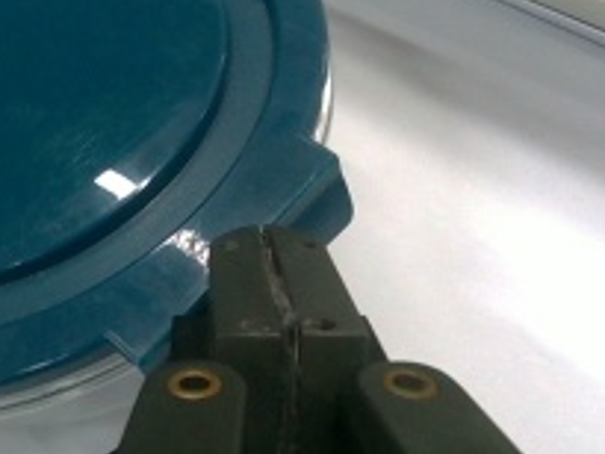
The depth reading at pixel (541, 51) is 22.0 centimetres.
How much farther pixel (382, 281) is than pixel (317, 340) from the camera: 10.2 centimetres.
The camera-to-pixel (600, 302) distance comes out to 17.5 centimetres.
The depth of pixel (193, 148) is 11.3 centimetres.
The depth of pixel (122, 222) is 10.2 centimetres.
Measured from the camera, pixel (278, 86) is 12.0 centimetres away.
